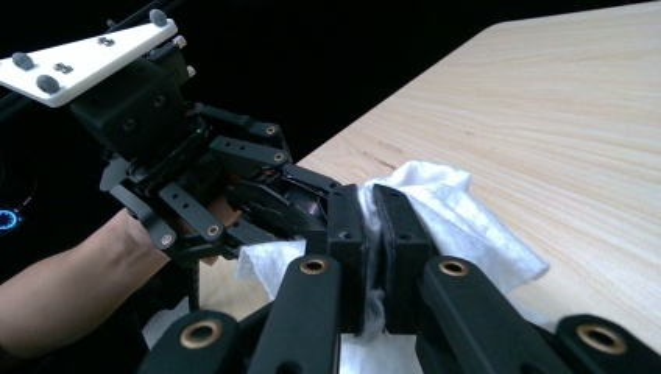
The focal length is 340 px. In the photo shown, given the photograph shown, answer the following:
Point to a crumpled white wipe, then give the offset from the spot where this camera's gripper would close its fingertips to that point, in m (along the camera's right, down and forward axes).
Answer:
[459,226], offset (0.027, 0.005, -0.018)

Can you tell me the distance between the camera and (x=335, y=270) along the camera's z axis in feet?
0.216

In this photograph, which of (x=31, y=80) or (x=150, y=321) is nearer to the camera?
(x=31, y=80)

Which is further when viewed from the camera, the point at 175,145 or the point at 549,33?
the point at 549,33

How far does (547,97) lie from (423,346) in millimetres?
355

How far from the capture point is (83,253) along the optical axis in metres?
0.271

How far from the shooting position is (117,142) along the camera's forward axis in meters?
0.155

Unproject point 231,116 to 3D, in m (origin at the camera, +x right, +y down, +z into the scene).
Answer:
(-0.056, -0.040, 0.192)

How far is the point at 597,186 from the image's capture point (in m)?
0.229

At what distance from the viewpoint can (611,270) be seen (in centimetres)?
18.4

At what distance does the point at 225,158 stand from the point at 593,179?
0.807 ft

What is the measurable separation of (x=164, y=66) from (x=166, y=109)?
2.1cm

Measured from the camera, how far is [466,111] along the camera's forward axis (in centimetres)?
39.7

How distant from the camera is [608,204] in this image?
0.705 feet

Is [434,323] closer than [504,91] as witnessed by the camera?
Yes

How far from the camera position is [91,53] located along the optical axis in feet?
0.462

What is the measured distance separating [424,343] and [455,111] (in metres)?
0.385

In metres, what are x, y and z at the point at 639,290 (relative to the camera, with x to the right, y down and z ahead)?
(0.157, 0.053, 0.171)
